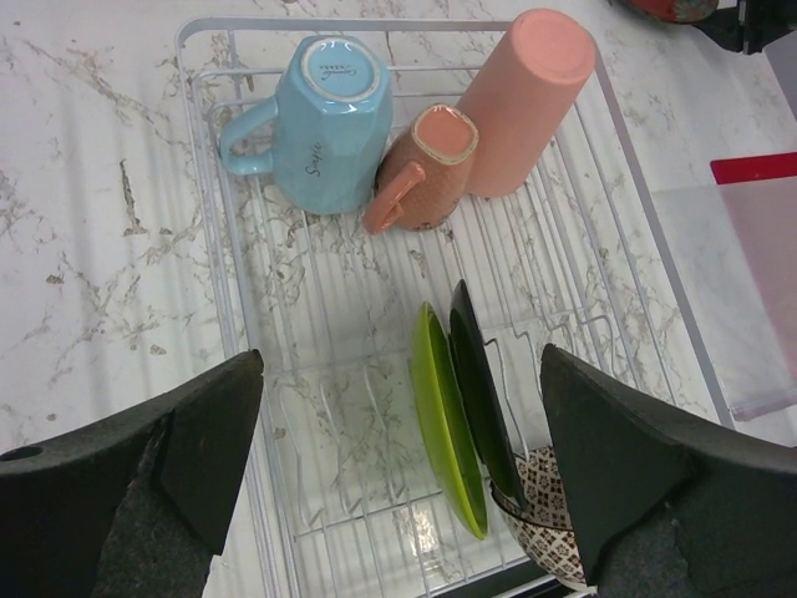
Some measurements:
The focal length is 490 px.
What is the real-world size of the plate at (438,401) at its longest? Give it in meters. About 0.12 meters.
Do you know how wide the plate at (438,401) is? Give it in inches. About 1 inch.
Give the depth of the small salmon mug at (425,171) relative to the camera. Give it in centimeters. About 33 centimeters.
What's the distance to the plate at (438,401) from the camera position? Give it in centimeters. About 25 centimeters.
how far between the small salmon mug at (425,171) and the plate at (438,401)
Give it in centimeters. About 16 centimeters.
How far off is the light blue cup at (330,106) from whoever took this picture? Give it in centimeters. About 28 centimeters.
